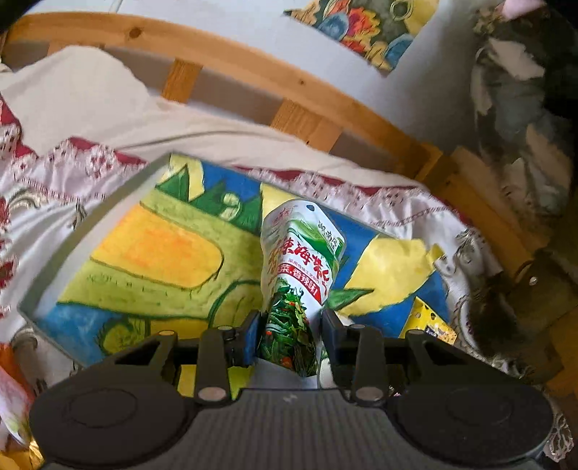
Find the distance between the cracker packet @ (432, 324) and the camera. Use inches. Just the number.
7.2
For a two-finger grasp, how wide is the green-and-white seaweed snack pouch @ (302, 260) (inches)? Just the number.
1.7
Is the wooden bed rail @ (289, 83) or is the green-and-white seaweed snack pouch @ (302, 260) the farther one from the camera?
wooden bed rail
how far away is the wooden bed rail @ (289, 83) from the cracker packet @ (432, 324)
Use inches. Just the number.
15.4
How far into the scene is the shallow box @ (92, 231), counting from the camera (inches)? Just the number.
7.5
